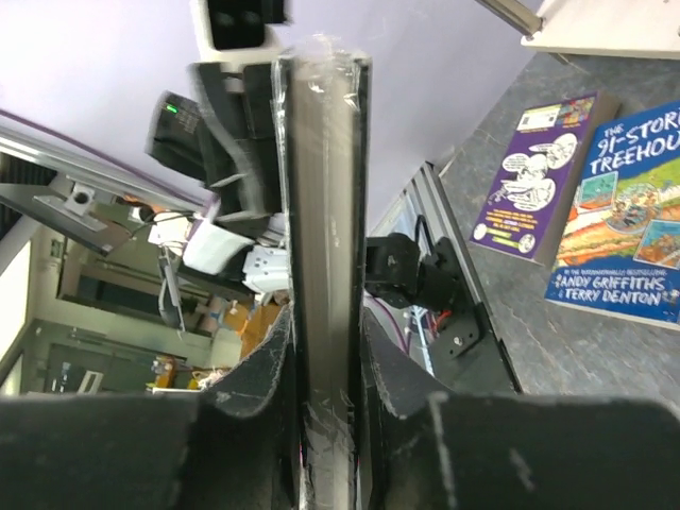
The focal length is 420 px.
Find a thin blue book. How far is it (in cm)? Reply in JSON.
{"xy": [617, 266], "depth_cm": 37.0}
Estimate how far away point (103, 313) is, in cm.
411.6
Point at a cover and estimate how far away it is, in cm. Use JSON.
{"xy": [529, 183], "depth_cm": 50.9}
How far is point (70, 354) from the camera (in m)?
4.050
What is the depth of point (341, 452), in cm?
10.9
